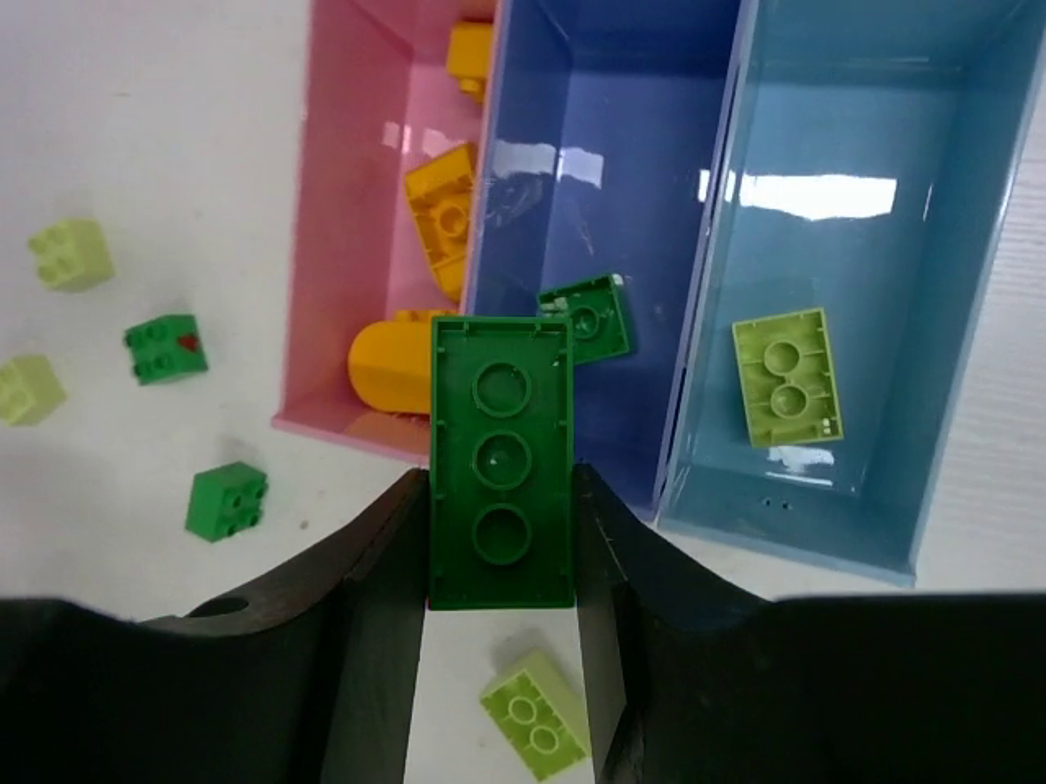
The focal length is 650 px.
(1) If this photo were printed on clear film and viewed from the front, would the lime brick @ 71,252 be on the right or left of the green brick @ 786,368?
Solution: left
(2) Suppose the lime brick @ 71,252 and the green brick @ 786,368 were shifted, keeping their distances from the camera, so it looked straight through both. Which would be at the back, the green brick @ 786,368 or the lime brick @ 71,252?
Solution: the lime brick
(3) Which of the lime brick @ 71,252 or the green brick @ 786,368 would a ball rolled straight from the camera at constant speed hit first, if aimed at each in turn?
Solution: the green brick
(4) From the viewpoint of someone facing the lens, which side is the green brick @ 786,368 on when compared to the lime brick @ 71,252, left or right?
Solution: left
